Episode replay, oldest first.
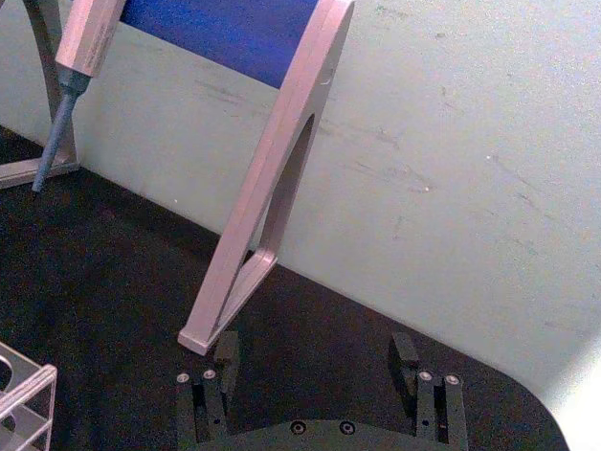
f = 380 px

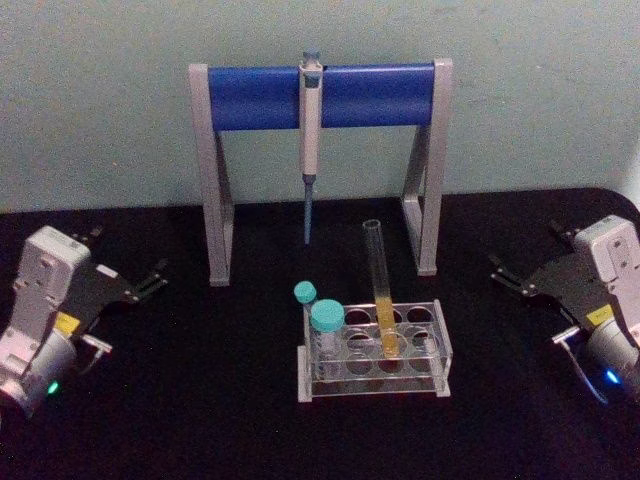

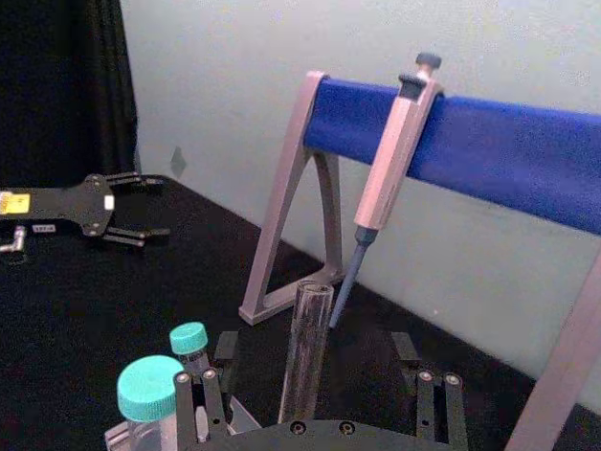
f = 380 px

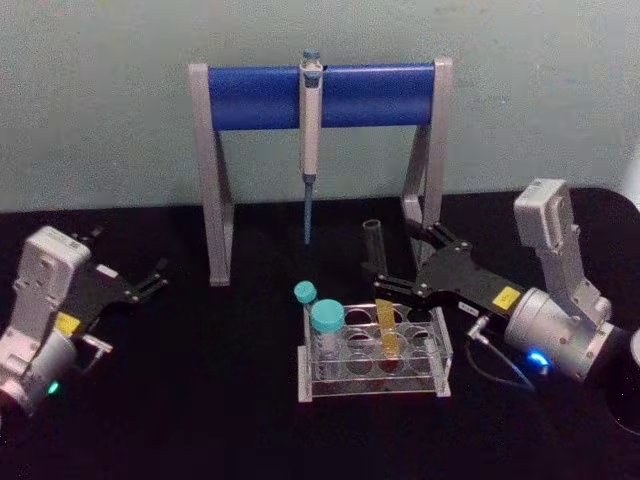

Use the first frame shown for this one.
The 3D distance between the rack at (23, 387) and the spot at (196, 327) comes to 146 millimetres.
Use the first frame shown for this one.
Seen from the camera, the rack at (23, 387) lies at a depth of 154 millimetres.
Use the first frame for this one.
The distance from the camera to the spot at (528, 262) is 382 millimetres.
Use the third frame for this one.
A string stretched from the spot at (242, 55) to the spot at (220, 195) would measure 271 millimetres.
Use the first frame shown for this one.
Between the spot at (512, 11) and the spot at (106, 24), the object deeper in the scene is the spot at (512, 11).
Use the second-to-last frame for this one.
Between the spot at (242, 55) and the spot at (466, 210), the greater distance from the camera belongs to the spot at (242, 55).
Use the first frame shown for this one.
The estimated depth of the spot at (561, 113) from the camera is 335 millimetres.
